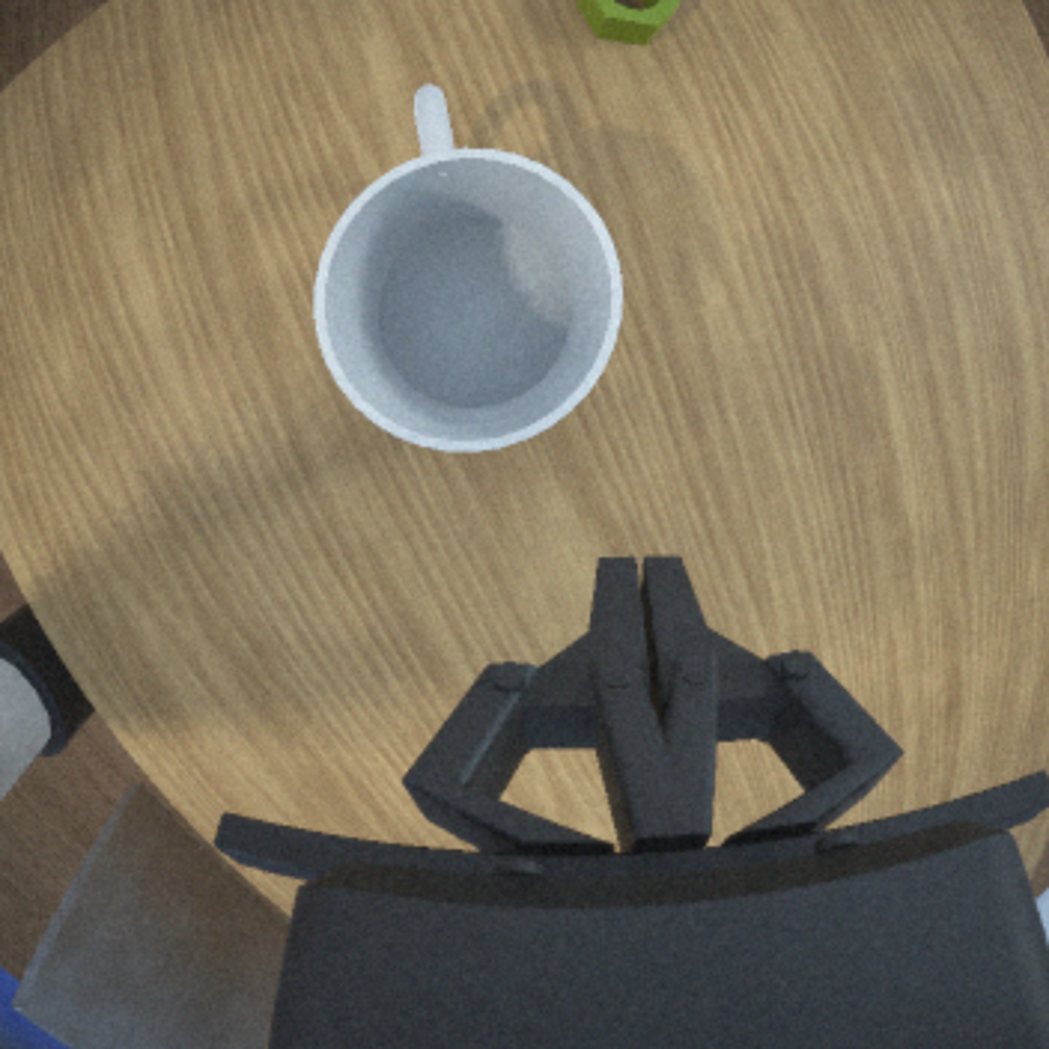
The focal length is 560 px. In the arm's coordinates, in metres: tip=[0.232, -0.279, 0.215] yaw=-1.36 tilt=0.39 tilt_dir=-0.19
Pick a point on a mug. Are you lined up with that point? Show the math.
Mug: pixel (466, 296)
Where the gripper would land: (550, 442)
Offset right in the image ≈ -0.033 m
Offset up in the image ≈ 0.063 m
Image right, in the arm's axes = (cos(yaw), sin(yaw)) = (cos(-1.36), sin(-1.36)) = (0.209, -0.978)
Image up, in the arm's axes = (-sin(yaw), cos(yaw)) = (0.978, 0.209)
Move = offset right × image right + offset up × image up = -0.033 × (0.209, -0.978) + 0.063 × (0.978, 0.209) = (0.055, 0.045) m
Target = tip + move = (0.232, -0.279) + (0.055, 0.045) = (0.287, -0.234) m
Length of the move = √(0.055² + 0.045²) = 0.071 m
Lined up (within 0.02 m)? 0.071 ≥ 0.02, so no
